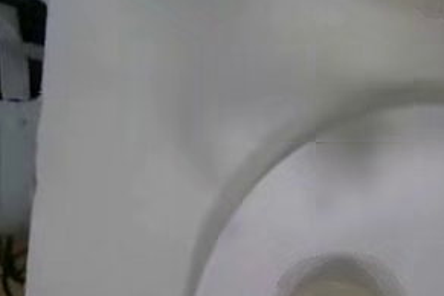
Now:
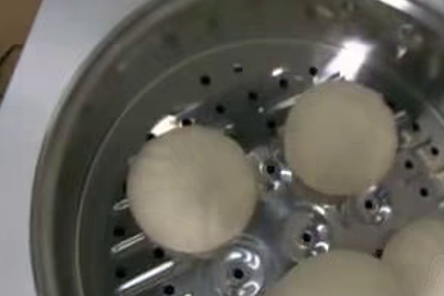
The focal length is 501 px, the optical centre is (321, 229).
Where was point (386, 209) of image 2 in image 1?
out of view
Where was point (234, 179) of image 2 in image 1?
out of view
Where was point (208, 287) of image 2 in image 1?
out of view
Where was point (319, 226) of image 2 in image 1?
out of view
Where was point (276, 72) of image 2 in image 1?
out of view
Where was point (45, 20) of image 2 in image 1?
out of view
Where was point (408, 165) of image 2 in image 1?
out of view
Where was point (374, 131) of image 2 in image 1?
out of view
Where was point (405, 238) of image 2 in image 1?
out of view
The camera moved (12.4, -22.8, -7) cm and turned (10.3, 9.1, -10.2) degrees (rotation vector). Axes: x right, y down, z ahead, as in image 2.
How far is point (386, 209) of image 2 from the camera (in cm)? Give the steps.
Match in image 1: out of view, so can't triangulate
Estimated depth ≈ 34.6 cm
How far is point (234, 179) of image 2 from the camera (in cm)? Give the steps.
Match in image 1: out of view, so can't triangulate
Estimated depth ≈ 29.2 cm
